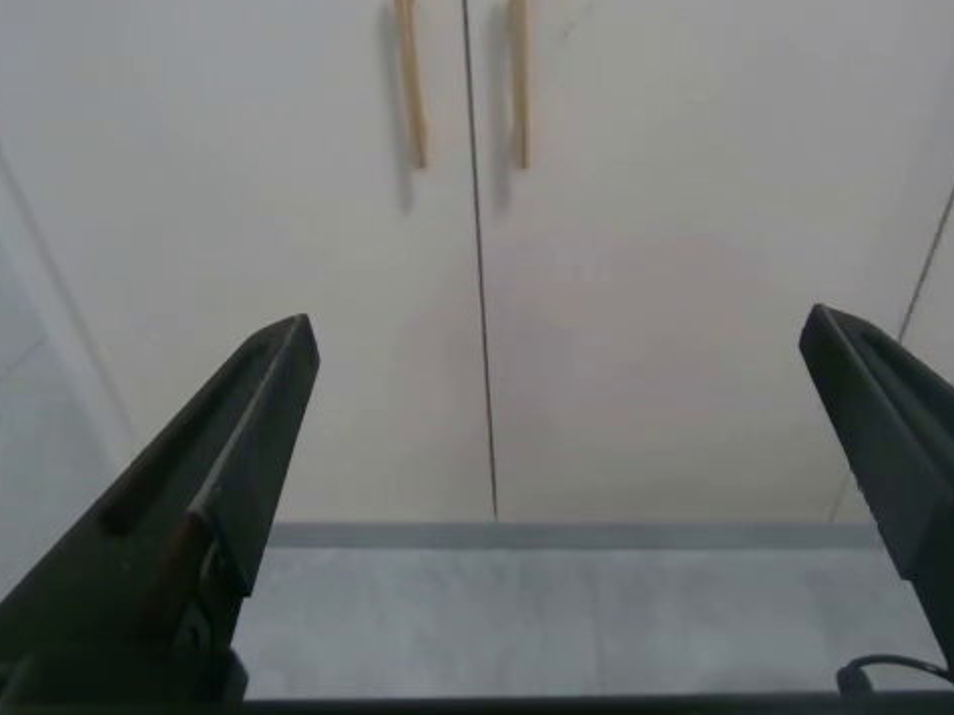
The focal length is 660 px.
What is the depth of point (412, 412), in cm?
70.4
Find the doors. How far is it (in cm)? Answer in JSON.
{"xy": [679, 231], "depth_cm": 57.8}
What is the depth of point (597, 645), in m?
0.807
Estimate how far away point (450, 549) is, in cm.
90.1
